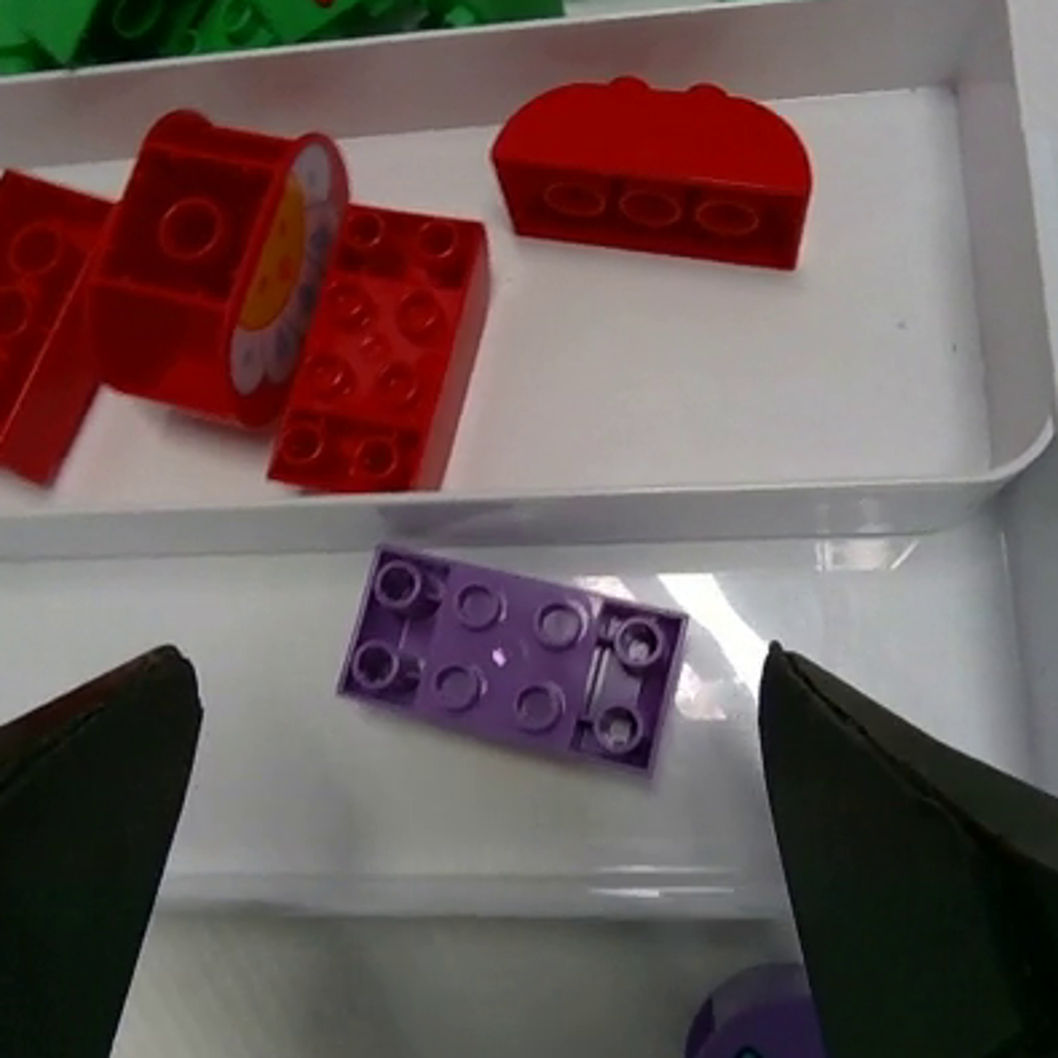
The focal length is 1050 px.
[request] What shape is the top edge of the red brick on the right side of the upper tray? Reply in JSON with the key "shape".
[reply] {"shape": "curved, like an arch"}
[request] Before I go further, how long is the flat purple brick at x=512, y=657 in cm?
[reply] 6.3 cm
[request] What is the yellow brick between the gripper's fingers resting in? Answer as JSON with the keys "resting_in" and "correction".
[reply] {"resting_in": "a white tray", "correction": "The brick between the fingers is purple, not yellow."}
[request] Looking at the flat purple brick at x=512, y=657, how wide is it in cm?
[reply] 3.2 cm
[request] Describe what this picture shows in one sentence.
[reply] Two dark gripper fingers reach toward a purple toy brick in a white tray, with red toy bricks in another white tray behind it and green ones beyond that.
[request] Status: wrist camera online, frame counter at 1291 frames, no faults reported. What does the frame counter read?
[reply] The frame counter reads 1291 frames.
